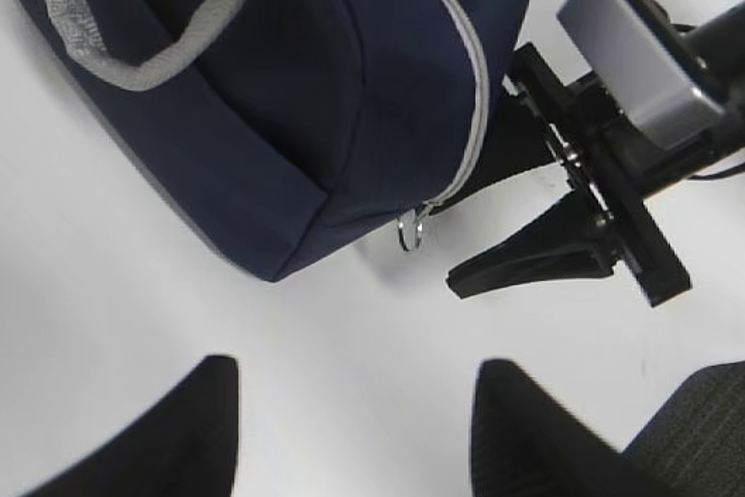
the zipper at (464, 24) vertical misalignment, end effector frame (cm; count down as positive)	-6.1
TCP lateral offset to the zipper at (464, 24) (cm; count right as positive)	3.4
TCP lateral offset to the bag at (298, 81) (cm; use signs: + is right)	-2.2
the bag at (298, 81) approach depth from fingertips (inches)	6.1
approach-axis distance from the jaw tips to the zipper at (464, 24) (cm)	14.3
